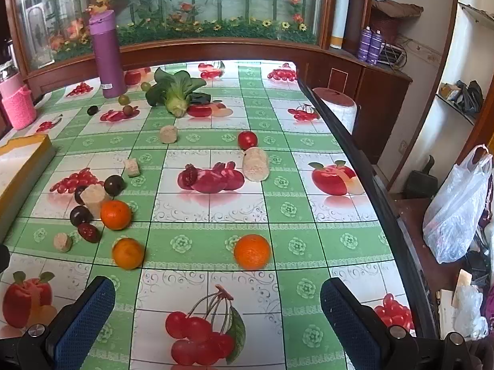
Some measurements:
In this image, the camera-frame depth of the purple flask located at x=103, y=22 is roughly 38.0 cm.
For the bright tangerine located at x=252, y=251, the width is 3.5 cm.
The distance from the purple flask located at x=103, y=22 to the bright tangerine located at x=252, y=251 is 54.6 cm.
